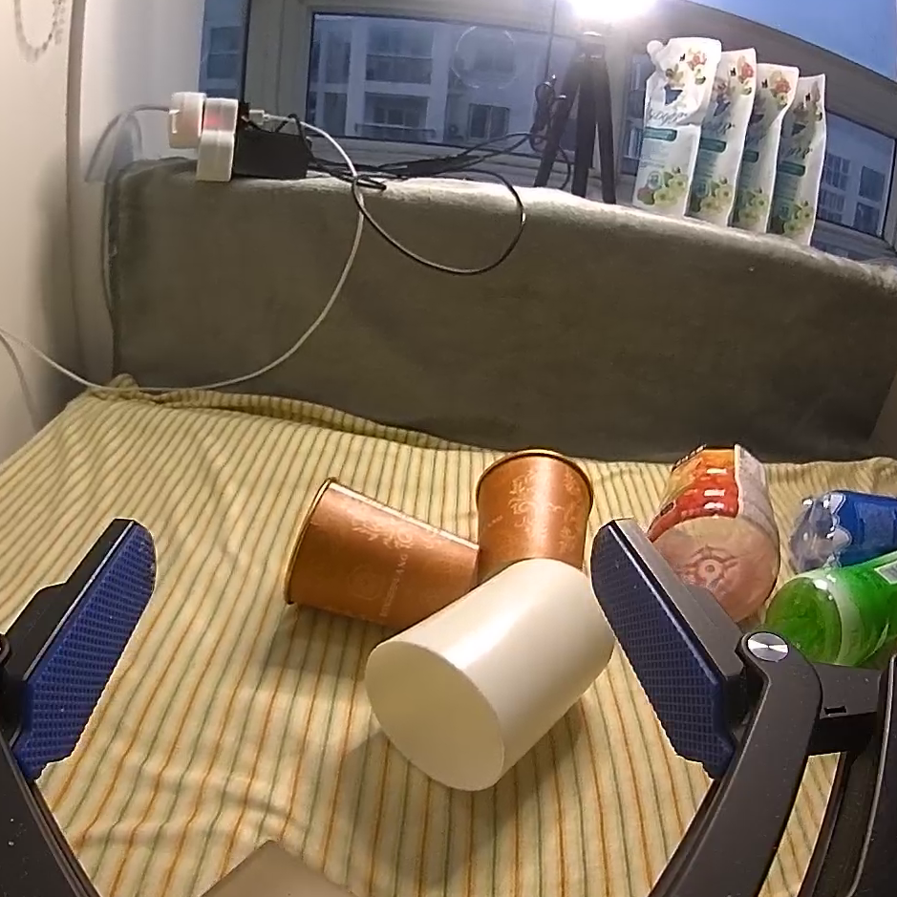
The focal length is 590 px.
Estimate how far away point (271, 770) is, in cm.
19.8
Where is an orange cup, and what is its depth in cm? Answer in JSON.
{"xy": [365, 561], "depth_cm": 25.9}
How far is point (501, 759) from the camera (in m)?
0.167
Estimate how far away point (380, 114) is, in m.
1.171
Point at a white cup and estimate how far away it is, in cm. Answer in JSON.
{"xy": [466, 690], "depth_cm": 17.5}
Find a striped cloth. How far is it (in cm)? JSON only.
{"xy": [232, 733], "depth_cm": 21.1}
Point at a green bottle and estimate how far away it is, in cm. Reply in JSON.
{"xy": [843, 617], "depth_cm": 19.9}
